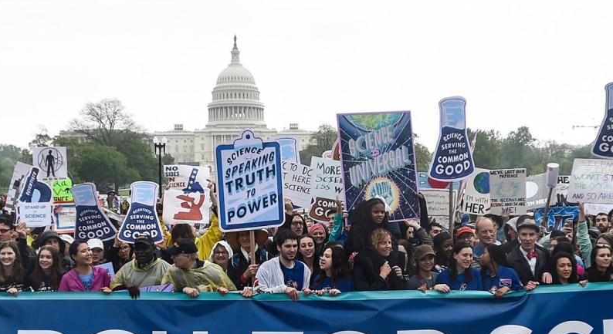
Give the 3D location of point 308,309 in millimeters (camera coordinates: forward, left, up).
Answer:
(5621, -16, -1036)

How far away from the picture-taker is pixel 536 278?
6596 mm

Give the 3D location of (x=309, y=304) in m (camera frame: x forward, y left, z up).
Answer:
(5.63, -0.03, -1.00)

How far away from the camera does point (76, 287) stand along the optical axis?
20.8ft

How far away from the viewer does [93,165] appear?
74.9m

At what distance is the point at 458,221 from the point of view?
1327 centimetres

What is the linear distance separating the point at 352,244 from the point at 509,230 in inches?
154

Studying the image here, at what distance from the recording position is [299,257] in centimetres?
687

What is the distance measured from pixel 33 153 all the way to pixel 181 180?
2630mm

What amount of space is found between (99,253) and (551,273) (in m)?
4.45

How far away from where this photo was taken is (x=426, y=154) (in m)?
77.7

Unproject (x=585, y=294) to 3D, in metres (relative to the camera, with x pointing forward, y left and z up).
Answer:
(5.65, -2.07, -0.94)

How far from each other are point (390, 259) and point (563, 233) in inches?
160

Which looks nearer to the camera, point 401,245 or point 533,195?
point 401,245

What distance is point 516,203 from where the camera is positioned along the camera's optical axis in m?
11.9

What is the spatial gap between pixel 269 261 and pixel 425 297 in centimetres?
134

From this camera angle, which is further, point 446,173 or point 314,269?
point 446,173

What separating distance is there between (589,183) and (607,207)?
737 centimetres

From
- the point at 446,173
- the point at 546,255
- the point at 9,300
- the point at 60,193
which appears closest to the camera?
the point at 9,300

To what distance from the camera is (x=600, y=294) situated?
223 inches

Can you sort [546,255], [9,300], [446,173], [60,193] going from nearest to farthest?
[9,300] < [546,255] < [446,173] < [60,193]

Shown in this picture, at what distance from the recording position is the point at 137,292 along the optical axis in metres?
5.67
